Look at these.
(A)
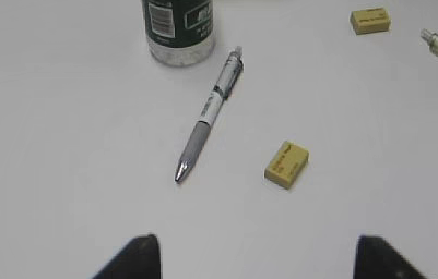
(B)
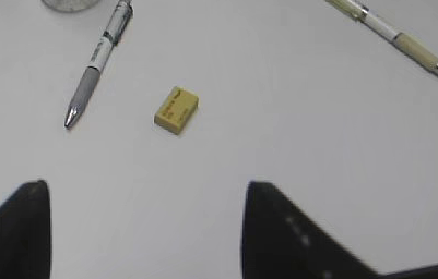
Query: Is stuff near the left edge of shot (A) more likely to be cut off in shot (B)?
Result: Yes.
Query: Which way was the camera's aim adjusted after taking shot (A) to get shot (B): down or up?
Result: Down.
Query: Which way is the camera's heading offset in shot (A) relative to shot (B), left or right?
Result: Left.
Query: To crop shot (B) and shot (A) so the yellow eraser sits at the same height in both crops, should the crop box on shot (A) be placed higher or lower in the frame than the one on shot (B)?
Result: Lower.
